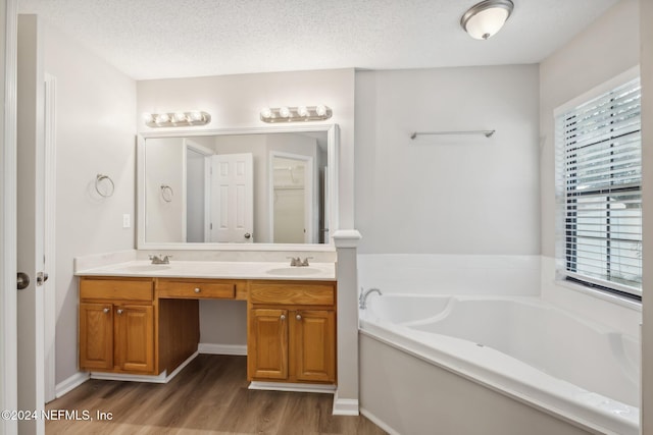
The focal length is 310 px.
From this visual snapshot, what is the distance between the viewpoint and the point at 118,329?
212cm

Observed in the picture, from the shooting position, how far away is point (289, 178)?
2576 millimetres

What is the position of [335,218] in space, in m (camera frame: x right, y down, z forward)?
(0.07, 0.01, 2.50)

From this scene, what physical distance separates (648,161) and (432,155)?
5.72ft

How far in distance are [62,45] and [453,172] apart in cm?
291

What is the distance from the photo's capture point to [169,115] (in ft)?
8.75

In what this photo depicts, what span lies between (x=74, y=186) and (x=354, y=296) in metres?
2.02

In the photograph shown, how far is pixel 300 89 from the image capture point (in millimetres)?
2572

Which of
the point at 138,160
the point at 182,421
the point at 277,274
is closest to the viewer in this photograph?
the point at 182,421

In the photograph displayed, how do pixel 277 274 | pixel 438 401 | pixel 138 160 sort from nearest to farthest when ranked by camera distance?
1. pixel 438 401
2. pixel 277 274
3. pixel 138 160

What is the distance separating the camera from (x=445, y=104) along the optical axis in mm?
2539

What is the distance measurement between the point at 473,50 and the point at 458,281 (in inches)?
69.0

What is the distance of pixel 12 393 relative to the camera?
3.44 feet

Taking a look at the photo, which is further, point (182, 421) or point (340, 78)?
point (340, 78)

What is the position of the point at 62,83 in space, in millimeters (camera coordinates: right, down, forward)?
(-1722, -879, 2031)

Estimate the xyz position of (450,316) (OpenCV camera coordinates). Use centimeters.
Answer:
(91, 73, 229)

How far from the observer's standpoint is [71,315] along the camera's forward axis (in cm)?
212

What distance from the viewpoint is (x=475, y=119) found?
252 centimetres

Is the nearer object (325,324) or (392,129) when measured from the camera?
(325,324)

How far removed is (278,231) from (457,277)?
1507mm

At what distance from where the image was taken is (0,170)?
101cm

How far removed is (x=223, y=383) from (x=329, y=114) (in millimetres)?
2166
